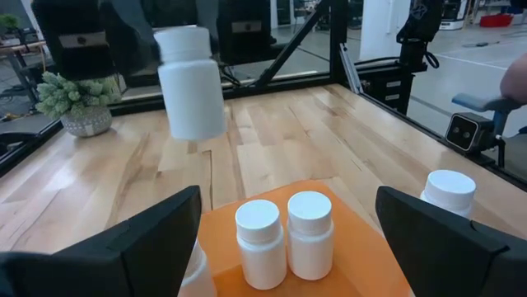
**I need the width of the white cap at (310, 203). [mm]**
33

